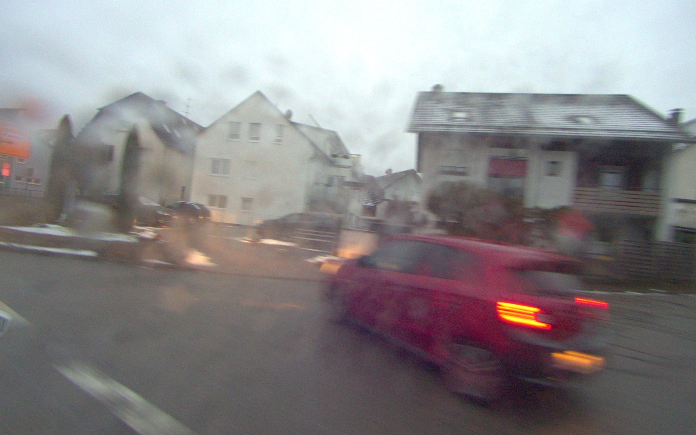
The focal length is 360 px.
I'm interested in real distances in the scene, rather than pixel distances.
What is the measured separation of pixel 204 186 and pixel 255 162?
4.66 m

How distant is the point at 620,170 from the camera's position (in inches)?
754

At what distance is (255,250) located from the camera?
563 inches

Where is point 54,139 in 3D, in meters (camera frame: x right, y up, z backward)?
(-11.07, 3.18, -13.42)

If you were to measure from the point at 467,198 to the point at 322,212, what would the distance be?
2008 centimetres

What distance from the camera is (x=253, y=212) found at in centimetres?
2865

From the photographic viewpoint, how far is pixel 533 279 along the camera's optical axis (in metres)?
3.17

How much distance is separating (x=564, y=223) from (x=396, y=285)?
1253cm

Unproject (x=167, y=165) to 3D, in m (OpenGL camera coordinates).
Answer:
(-15.94, 5.24, -31.28)

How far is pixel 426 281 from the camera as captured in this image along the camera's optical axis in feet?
12.7

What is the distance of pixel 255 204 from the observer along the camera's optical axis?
1128 inches

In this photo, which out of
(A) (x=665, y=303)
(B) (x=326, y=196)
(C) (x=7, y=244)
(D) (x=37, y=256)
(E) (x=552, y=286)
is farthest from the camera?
(B) (x=326, y=196)

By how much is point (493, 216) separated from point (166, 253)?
1171 centimetres

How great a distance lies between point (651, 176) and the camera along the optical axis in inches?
724

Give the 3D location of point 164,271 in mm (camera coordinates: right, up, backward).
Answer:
(-4393, -1003, -8471)

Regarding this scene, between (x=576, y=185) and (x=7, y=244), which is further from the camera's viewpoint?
(x=576, y=185)

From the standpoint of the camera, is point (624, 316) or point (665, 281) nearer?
point (624, 316)

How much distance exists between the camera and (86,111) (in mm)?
13866

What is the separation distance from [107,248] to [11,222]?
5.09m

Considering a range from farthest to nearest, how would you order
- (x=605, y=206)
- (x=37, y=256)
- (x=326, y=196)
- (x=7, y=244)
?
1. (x=326, y=196)
2. (x=605, y=206)
3. (x=7, y=244)
4. (x=37, y=256)

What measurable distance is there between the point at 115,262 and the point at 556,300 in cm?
887

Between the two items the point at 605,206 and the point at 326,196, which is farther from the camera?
the point at 326,196

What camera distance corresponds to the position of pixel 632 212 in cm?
1697
